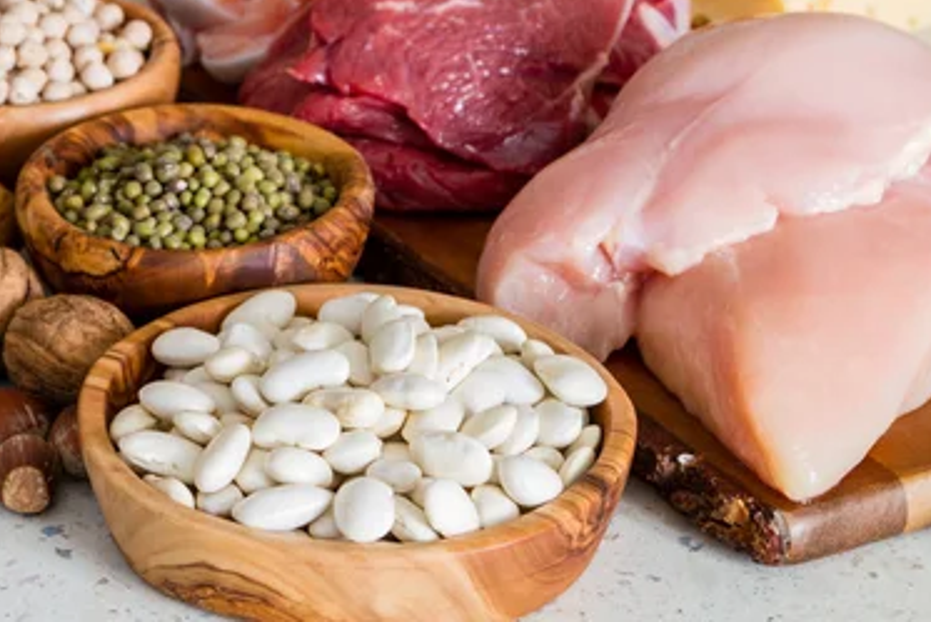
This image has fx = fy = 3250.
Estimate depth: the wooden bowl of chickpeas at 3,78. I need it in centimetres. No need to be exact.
90cm.

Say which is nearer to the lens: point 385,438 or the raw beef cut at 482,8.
Point 385,438.

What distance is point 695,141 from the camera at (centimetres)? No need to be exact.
82cm.

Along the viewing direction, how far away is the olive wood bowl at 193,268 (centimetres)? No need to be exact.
82cm.

